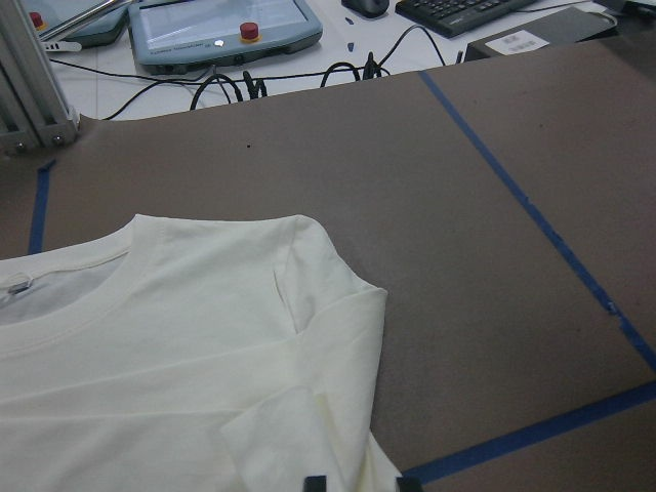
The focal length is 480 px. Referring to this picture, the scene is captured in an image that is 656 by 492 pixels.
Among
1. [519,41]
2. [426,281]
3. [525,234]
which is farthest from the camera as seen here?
[519,41]

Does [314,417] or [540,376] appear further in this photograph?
[540,376]

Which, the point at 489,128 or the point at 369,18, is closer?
the point at 489,128

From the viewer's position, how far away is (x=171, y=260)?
368 mm

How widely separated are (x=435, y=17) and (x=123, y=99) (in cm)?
53.2

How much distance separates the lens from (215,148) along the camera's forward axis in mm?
460

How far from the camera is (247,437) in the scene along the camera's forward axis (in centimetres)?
26.9

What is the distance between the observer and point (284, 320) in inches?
13.21

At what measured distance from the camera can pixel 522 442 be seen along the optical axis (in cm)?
28.0

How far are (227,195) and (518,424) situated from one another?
0.286m

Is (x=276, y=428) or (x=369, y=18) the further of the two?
(x=369, y=18)

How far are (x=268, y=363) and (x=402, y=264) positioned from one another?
12.7 centimetres

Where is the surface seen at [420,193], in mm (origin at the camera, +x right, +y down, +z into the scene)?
(81, -49, 419)

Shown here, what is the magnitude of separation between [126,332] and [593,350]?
0.317 meters

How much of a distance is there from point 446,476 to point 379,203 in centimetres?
22.1

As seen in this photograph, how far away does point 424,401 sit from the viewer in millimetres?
297

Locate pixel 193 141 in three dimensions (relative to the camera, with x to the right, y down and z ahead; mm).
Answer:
(-132, -104, 466)

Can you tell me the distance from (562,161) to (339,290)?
0.266 meters

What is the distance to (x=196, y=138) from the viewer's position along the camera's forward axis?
469 mm

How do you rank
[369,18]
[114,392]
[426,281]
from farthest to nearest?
[369,18] → [426,281] → [114,392]

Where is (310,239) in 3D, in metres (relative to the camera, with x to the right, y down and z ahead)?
(-0.014, -0.007, 0.363)

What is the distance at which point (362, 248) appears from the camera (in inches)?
14.89

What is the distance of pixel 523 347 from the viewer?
32.0cm
